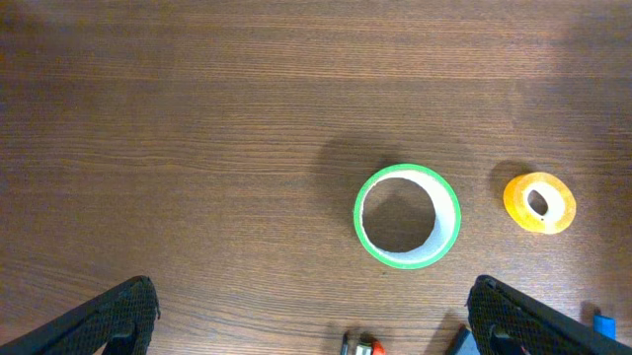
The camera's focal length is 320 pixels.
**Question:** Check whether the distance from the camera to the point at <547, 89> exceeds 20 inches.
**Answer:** no

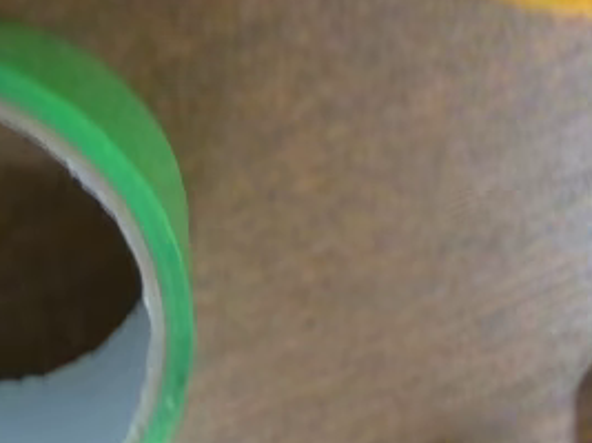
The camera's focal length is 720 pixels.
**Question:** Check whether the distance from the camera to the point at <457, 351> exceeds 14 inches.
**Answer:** no

